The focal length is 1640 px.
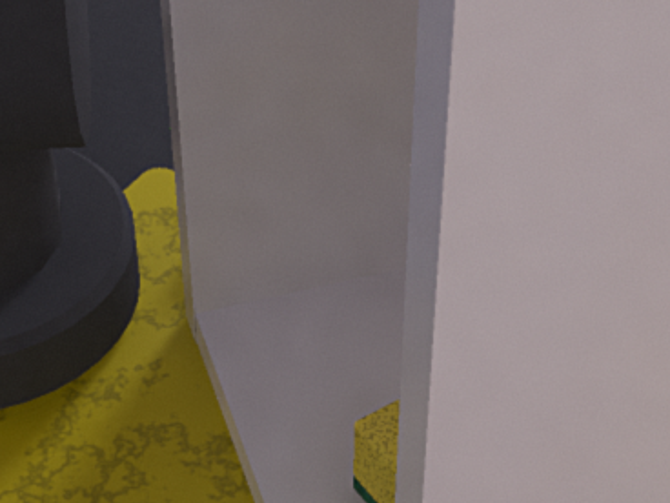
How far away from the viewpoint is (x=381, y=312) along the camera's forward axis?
62.5 centimetres

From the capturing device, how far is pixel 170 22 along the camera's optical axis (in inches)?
21.06

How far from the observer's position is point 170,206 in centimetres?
69.3

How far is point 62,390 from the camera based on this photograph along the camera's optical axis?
61.6cm

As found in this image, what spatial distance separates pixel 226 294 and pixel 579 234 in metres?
0.33

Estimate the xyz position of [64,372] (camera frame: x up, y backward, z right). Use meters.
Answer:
(-0.045, -0.609, -0.100)

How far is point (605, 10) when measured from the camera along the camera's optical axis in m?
0.27

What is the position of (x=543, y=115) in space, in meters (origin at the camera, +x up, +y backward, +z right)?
(0.023, -0.284, 0.036)

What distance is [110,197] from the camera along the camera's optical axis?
64.4cm

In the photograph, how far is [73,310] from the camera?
59.9 cm

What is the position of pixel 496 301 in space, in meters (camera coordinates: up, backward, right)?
(-0.010, -0.313, 0.031)

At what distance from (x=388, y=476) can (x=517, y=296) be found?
0.748 feet

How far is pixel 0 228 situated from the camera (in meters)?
0.59

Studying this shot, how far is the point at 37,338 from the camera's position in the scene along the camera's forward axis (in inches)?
23.28
